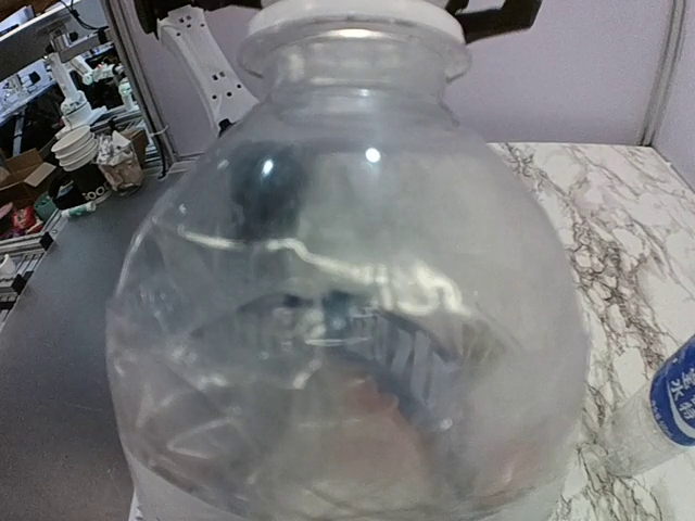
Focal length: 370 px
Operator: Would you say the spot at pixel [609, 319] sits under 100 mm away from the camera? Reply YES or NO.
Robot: NO
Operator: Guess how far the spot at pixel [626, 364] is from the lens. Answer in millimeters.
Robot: 297 mm
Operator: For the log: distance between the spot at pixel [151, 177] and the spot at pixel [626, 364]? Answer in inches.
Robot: 31.6 in
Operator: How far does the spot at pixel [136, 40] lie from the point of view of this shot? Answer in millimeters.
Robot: 513 mm
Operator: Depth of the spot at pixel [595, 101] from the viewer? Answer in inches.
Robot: 22.6 in
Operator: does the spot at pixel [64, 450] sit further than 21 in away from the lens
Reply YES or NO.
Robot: NO
